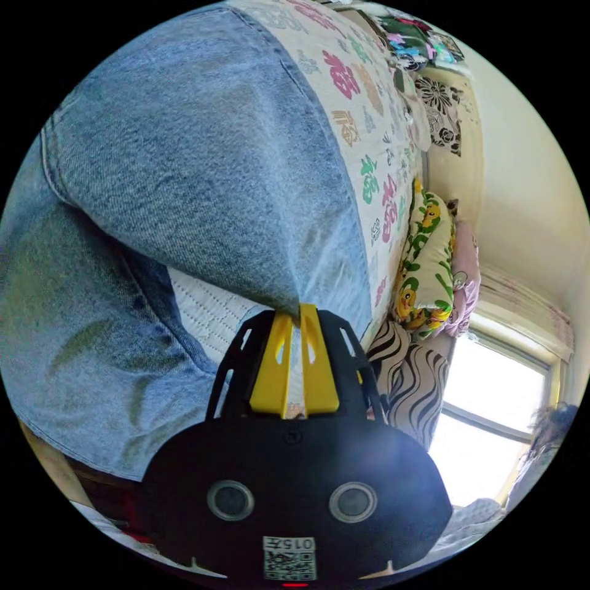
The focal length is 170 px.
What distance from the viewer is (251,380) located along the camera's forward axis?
70 mm

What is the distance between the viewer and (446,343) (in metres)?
0.986

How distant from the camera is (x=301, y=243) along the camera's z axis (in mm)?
217

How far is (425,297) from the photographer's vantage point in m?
0.745

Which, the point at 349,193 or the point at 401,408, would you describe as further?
the point at 401,408

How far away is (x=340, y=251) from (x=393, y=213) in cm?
40.5

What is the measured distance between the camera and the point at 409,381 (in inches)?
30.81

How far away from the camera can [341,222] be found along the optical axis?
0.871ft

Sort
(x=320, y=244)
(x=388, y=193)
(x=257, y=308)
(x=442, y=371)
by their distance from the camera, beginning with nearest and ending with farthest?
(x=257, y=308) < (x=320, y=244) < (x=388, y=193) < (x=442, y=371)

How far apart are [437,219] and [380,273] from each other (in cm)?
73.4

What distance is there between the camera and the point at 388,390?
791 mm

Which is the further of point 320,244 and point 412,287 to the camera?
point 412,287

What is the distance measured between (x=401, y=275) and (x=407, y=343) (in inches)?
16.24

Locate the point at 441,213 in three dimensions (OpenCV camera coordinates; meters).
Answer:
(0.929, -0.563, 0.784)

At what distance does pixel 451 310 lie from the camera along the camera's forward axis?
0.705 meters

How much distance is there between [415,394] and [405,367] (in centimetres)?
17.0

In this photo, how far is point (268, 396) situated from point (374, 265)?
1.654ft

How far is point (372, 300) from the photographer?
1.961 ft

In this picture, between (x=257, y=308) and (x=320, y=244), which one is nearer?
(x=257, y=308)

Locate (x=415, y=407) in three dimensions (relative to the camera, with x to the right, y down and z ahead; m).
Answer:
(0.630, 0.563, 0.685)

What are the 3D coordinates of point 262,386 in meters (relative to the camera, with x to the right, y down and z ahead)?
(-0.015, 0.037, 0.068)

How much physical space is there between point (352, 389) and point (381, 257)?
563mm

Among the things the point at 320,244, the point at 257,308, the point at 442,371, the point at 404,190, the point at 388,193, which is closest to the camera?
the point at 257,308
